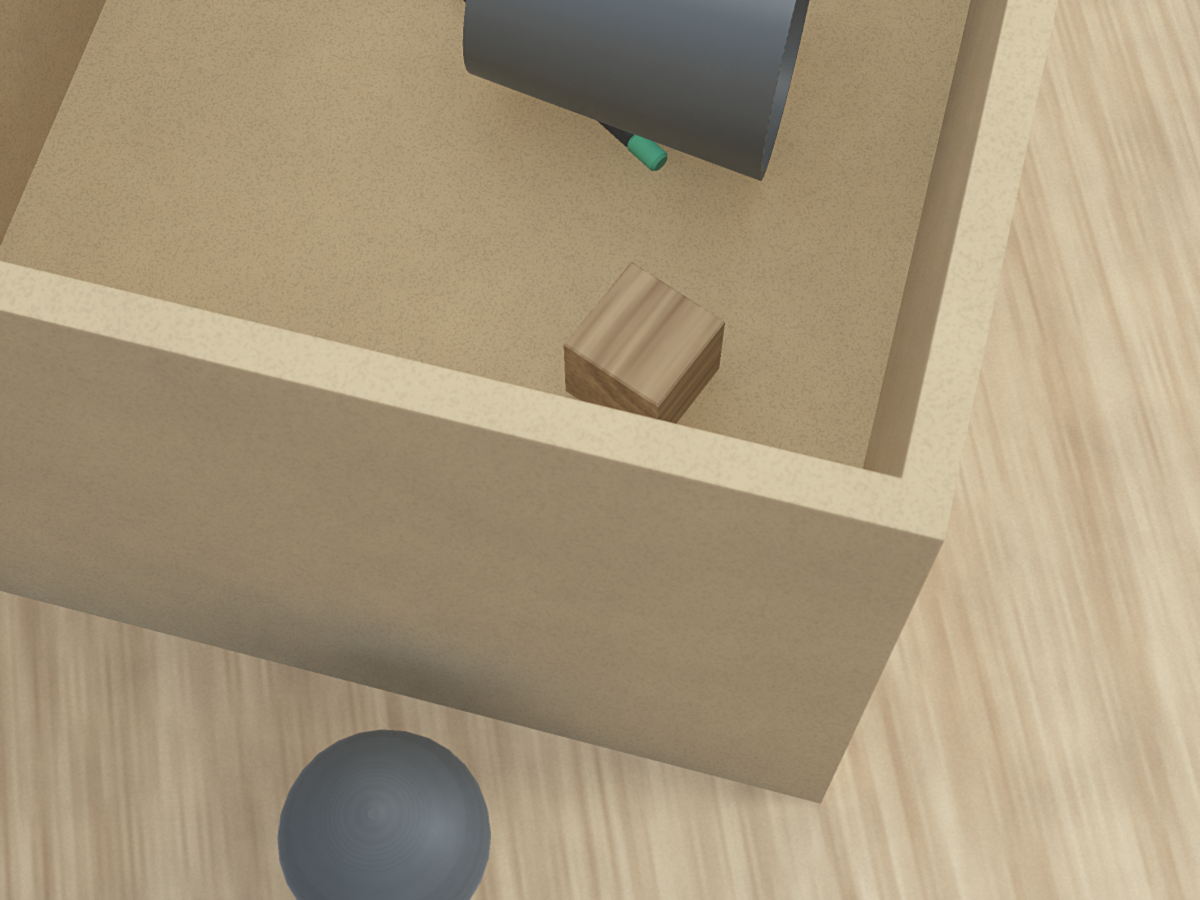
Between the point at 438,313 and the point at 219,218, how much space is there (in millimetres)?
79

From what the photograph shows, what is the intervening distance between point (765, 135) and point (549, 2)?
0.245 ft

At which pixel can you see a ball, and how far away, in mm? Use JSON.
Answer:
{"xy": [384, 822], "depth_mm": 500}

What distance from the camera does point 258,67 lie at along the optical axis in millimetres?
650

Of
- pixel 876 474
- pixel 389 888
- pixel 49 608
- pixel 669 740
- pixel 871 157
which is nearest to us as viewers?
pixel 876 474

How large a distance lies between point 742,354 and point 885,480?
0.827 feet

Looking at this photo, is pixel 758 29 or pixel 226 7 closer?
pixel 758 29

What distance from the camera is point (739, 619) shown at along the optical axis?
0.43 m

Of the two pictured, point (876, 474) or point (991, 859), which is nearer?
point (876, 474)

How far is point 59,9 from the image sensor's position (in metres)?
0.63

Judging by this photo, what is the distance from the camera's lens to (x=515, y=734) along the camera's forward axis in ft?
1.86

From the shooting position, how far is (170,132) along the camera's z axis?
64.0 cm

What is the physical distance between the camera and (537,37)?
585 millimetres

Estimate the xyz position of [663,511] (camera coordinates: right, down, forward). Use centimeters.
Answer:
(1.2, 1.2, 37.9)

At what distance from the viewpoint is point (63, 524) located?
0.50 metres

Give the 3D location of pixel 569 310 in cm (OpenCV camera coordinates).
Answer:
(-1.0, -4.4, 61.5)

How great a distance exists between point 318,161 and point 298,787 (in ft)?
0.72

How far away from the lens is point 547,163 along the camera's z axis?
636 millimetres
